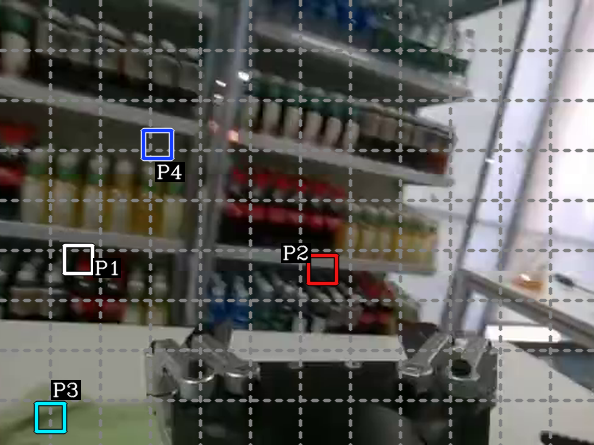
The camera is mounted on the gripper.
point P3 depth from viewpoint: 33 cm
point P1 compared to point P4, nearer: point P1
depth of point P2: 167 cm
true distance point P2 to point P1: 91 cm
